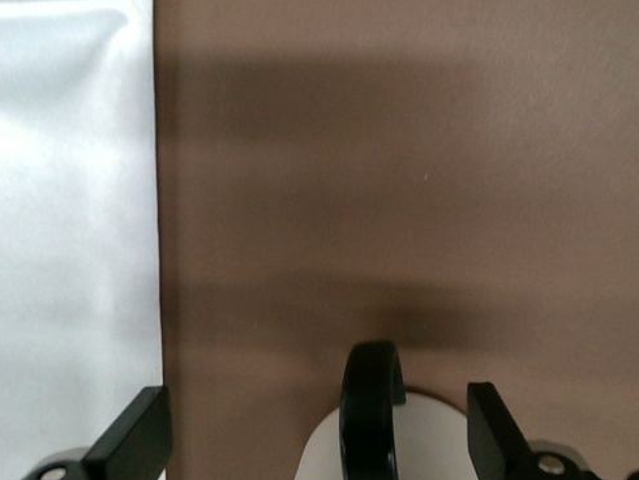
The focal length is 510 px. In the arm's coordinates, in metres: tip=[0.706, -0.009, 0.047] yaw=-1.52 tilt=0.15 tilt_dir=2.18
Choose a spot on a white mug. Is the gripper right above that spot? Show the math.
White mug: pixel (369, 454)
Where the gripper would land: (345, 317)
Offset right in the picture: about 0.017 m
Offset up in the picture: about -0.010 m
Picture right, in the arm's axes = (cos(yaw), sin(yaw)) = (cos(-1.52), sin(-1.52)) = (0.051, -0.999)
Picture up, in the arm's axes = (-sin(yaw), cos(yaw)) = (0.999, 0.051)
Move = offset right * picture right + offset up * picture up = 0.017 * (0.051, -0.999) + (-0.010) * (0.999, 0.051) = (-0.009, -0.017) m
Target = tip + move = (0.706, -0.009) + (-0.009, -0.017) = (0.697, -0.026) m
Length of the move = sqrt((-0.009)^2 + (-0.017)^2) = 0.019 m
Lined up (within 0.02 m)? 0.019 < 0.02, so yes
